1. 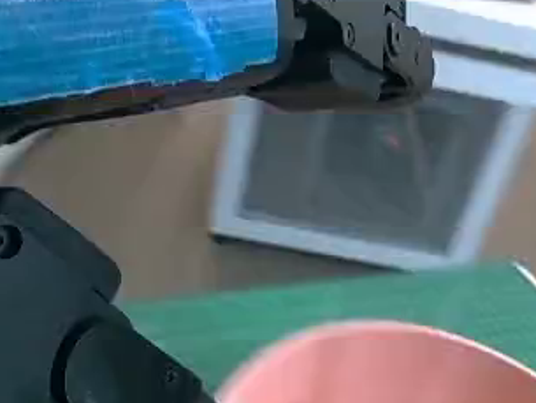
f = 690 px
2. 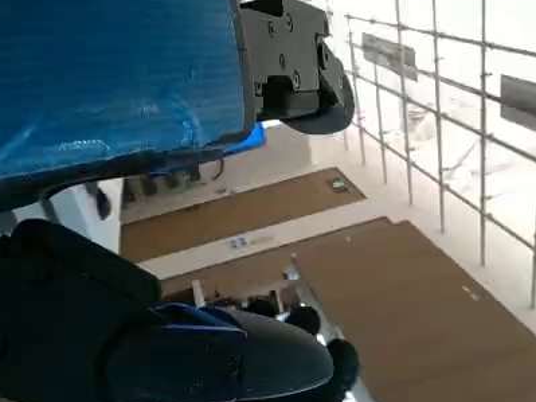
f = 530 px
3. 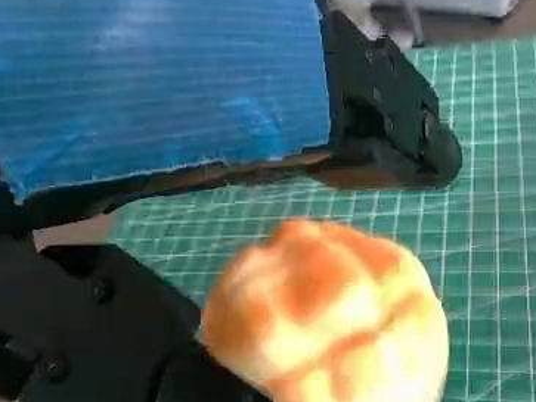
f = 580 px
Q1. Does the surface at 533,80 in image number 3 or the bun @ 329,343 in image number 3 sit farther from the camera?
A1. surface at 533,80 in image number 3

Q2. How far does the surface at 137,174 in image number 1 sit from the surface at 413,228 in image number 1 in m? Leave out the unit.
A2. 0.76

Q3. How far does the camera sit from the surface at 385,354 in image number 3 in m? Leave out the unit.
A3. 0.15

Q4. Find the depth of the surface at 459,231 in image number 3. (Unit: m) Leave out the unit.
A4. 0.21

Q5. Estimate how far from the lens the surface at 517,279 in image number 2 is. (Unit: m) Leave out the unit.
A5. 3.25

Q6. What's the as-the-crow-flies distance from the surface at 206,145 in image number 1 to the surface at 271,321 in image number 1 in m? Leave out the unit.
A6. 1.66

